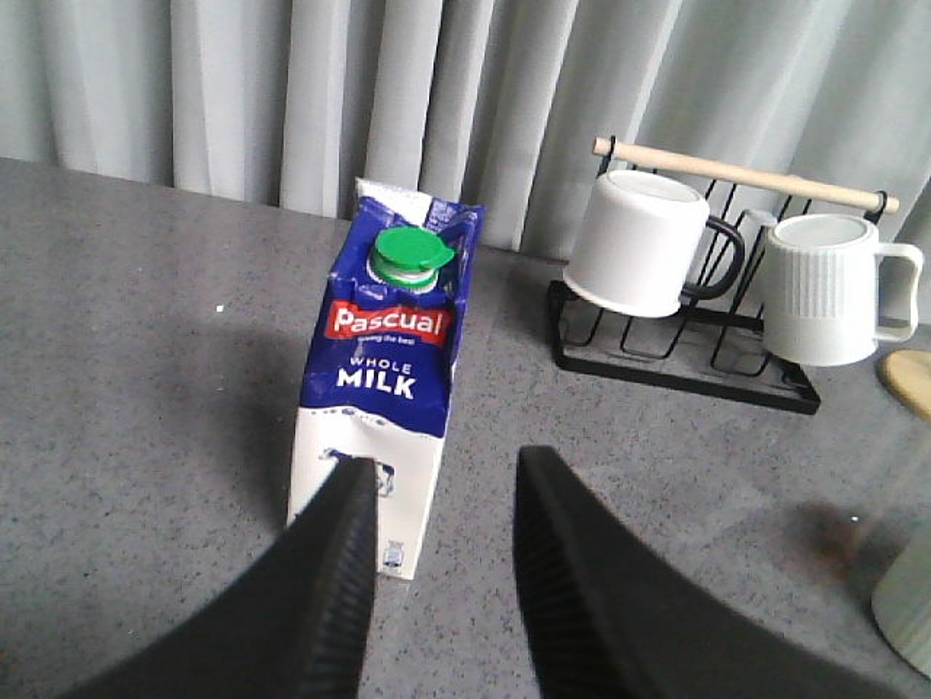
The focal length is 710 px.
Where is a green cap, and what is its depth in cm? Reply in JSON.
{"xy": [409, 254], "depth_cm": 30.8}
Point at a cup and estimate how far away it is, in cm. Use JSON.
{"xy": [822, 255], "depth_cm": 52.4}
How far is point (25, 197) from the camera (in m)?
0.663
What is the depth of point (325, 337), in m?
0.315
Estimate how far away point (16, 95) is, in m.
0.710
